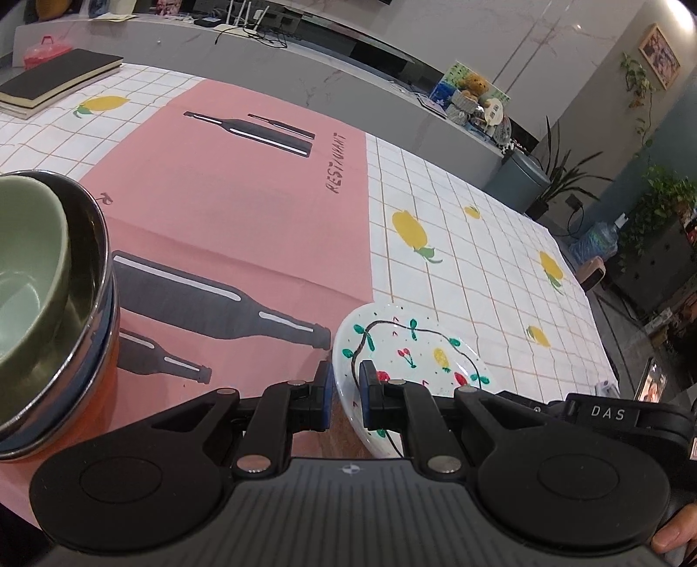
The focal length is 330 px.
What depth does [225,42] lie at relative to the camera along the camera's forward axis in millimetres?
1038

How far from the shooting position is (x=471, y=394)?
93mm

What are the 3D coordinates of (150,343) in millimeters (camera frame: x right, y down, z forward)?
(-121, 31, 170)

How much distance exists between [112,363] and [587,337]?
620mm

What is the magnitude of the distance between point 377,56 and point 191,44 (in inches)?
36.18

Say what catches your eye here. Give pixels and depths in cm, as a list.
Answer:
- pink placemat (226, 209): 26.3 cm
- grey counter (305, 79): 120.9 cm
- white plate (414, 349): 19.4 cm

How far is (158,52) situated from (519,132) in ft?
6.513

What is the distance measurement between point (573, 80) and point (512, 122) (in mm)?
512

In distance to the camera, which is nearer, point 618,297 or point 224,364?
point 224,364

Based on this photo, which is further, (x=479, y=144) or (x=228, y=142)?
(x=479, y=144)

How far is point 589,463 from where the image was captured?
4.9cm

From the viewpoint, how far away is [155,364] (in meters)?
0.165

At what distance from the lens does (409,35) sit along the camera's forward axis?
3.977 feet

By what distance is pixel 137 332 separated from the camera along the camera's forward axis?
0.169 metres

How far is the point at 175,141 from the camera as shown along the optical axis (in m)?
0.289

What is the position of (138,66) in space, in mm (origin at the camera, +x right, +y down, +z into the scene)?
(-365, -388, 369)

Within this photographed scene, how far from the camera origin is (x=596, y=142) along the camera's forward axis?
148.6 cm

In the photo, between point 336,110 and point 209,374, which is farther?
point 336,110
